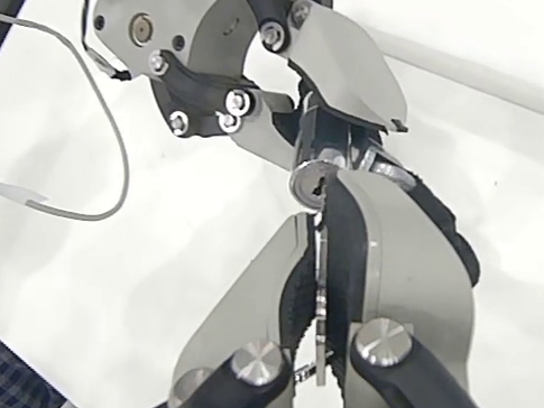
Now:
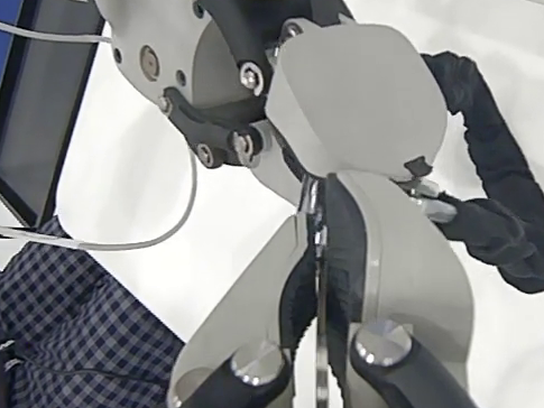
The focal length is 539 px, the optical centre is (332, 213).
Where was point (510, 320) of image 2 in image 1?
hidden
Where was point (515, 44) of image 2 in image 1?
[410, 104]
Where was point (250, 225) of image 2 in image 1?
[142, 263]
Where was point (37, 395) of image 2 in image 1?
out of view
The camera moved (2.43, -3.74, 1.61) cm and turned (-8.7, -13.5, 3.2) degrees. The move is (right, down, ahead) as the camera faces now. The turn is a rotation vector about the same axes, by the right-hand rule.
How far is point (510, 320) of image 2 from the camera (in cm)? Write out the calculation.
In image 1: hidden, so can't triangulate
Estimated depth: about 36.4 cm
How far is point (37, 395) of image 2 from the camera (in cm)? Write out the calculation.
In image 1: out of view, so can't triangulate
Estimated depth: about 76.2 cm
